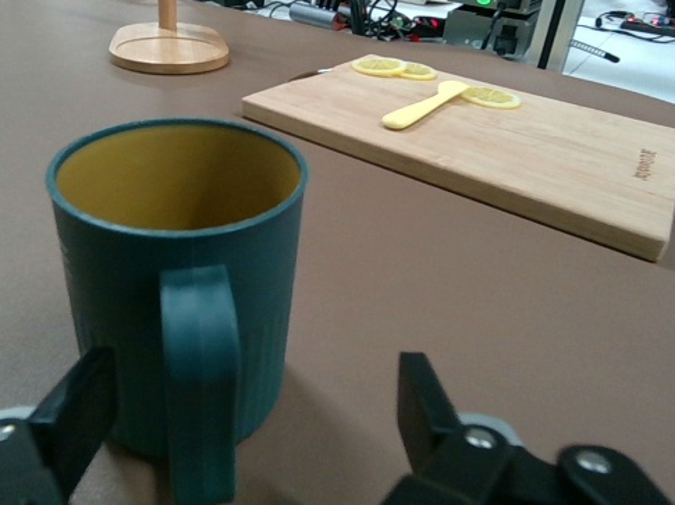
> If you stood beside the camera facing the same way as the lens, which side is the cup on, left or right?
left
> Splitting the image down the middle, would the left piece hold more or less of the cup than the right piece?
more
